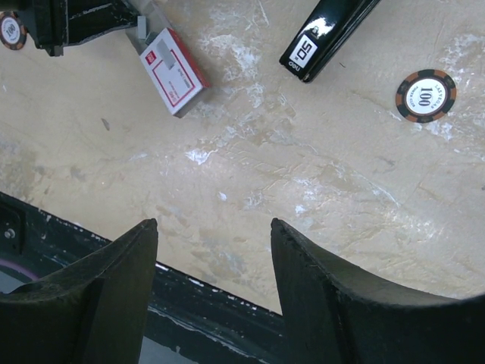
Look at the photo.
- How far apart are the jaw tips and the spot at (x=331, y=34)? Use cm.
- 17.0 centimetres
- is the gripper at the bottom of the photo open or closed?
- it's open
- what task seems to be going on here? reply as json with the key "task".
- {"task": "handling small objects on a tabletop"}
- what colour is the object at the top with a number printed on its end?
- it's black with a white number on it.
